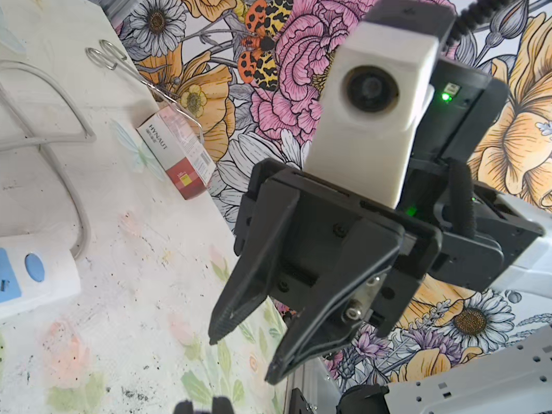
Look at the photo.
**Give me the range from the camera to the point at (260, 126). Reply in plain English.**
Seen from the camera, the point at (260, 126) lies at a depth of 0.737m.

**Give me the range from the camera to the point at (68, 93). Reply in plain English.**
The point at (68, 93) lies at roughly 0.398m from the camera.

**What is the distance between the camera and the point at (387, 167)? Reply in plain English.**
The point at (387, 167) lies at roughly 0.180m from the camera.

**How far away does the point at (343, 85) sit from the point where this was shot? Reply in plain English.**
The point at (343, 85) lies at roughly 0.156m from the camera.

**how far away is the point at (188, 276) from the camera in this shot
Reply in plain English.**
From the viewpoint of this photo, the point at (188, 276) is 0.454m away.

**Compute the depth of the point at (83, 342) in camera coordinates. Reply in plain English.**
From where the picture was taken, the point at (83, 342) is about 0.255m away.

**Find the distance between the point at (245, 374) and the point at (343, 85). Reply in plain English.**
Measured in 3D, the distance from the point at (245, 374) to the point at (343, 85) is 0.419m.

